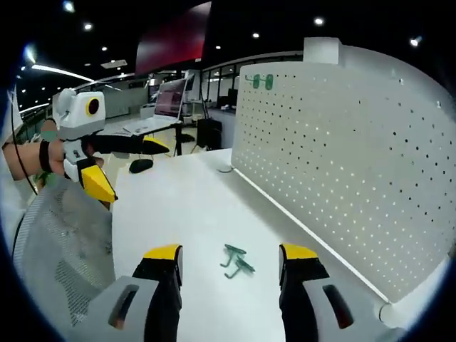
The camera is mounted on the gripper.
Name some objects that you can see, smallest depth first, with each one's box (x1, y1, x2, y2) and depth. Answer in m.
1. green metal hook: [224, 256, 255, 279]; 0.241 m
2. green metal hook: [220, 244, 247, 268]; 0.265 m
3. white desk: [113, 150, 375, 342]; 0.384 m
4. black computer mouse: [129, 159, 153, 174]; 0.473 m
5. computer monitor: [155, 78, 187, 119]; 0.745 m
6. computer monitor: [228, 88, 238, 107]; 2.651 m
7. computer monitor: [185, 75, 195, 92]; 2.652 m
8. computer monitor: [217, 96, 229, 108]; 2.695 m

